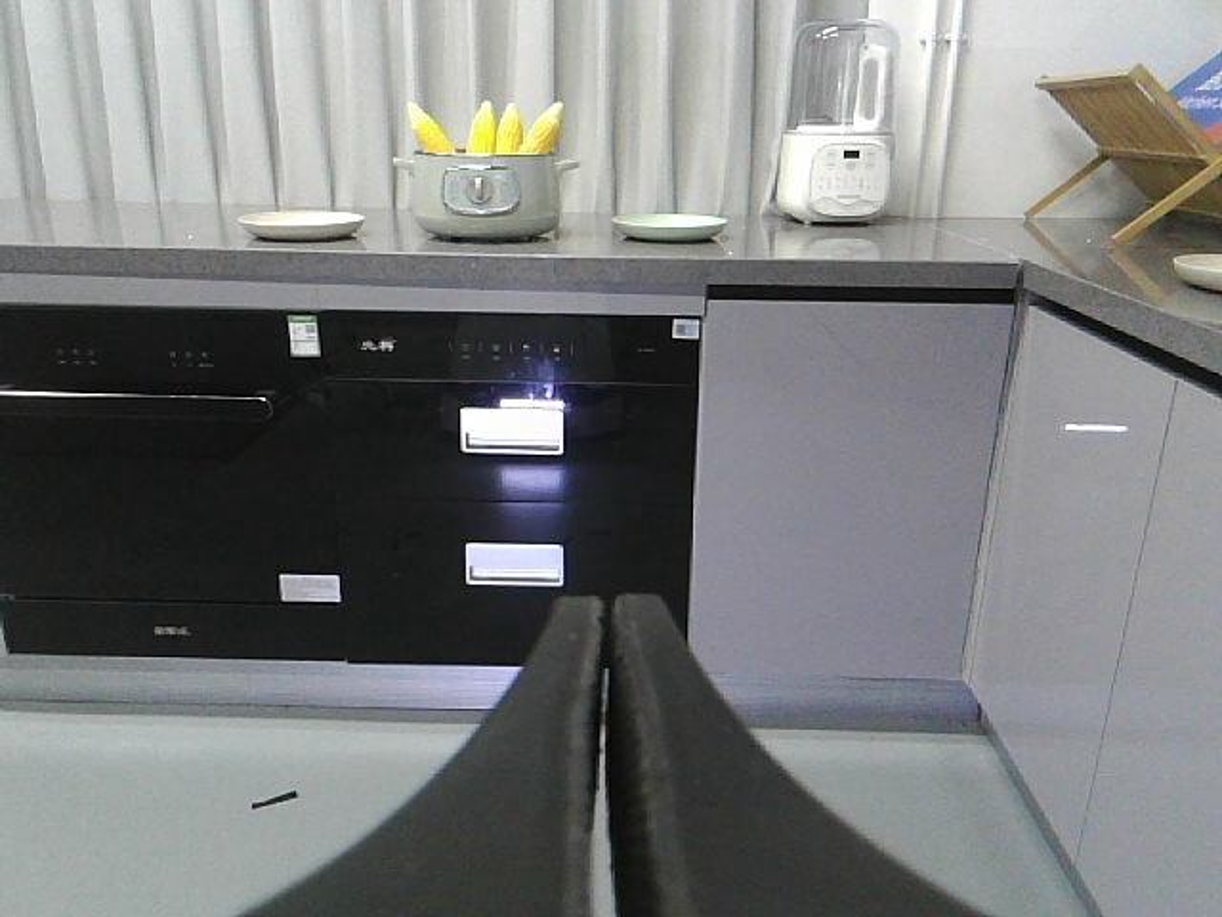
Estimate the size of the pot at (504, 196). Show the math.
Real size ≈ 23.6 cm
Endpoints: (410, 195), (557, 198)
Apparent size = sqrt((557 - 410)^2 + (198 - 195)^2) = 147 px
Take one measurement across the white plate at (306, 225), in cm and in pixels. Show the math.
Real size ≈ 17.5 cm
Endpoints: (243, 225), (359, 225)
Apparent size = 359 - 243 = 116 px
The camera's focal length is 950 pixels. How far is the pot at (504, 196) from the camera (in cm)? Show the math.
Distance from the camera = focal length * real size / apparent size = 950 * 23.6 / 147 = 152.5 cm
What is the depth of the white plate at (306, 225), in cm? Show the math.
Distance from the camera = focal length * real size / apparent size = 950 * 17.5 / 116 = 143.3 cm
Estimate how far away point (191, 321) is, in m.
1.455
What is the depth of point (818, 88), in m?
1.836
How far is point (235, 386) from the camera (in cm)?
148.6
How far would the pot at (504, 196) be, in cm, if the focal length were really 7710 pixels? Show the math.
Distance from the camera = focal length * real size / apparent size = 7710 * 23.6 / 147 = 1237.8 cm
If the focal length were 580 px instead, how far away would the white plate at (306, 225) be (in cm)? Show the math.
Distance from the camera = focal length * real size / apparent size = 580 * 17.5 / 116 = 87.5 cm
